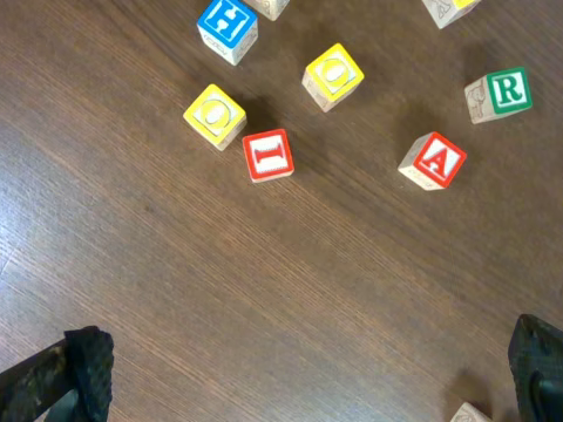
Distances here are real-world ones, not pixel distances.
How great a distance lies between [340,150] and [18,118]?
9.31 inches

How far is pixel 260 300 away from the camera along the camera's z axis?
289mm

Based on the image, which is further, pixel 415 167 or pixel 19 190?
pixel 19 190

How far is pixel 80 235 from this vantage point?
0.932 feet

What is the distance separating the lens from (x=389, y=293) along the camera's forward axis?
292 mm

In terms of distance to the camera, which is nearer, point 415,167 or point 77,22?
point 415,167

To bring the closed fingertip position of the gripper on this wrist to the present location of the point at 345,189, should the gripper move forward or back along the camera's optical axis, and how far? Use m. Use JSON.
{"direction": "forward", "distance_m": 0.195}

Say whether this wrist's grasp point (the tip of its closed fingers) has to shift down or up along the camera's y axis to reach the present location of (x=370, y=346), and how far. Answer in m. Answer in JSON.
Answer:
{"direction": "down", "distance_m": 0.071}

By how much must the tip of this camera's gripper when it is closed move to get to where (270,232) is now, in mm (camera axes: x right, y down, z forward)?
(-12, -18, 194)

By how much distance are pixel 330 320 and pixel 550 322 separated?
0.181 metres

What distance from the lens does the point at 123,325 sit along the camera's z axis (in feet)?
0.937

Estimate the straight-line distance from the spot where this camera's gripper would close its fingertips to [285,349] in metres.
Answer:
0.207

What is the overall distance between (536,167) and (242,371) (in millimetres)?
282

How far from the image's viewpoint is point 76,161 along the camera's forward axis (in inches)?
11.18

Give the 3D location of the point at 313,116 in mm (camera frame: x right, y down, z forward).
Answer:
(25, -72, 290)

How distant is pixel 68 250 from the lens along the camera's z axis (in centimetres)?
28.4

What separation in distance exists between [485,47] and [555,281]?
7.77 inches

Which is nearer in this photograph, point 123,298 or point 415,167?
point 415,167

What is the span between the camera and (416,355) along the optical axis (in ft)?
0.959

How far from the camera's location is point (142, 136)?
0.936ft

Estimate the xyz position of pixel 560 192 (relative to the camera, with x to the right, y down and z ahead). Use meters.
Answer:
(0.226, -0.015, 0.296)

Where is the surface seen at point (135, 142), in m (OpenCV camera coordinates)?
(-0.107, -0.050, 0.285)

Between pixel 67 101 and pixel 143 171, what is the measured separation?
0.075m

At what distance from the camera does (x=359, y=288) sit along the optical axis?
0.291 m

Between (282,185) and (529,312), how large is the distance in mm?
223
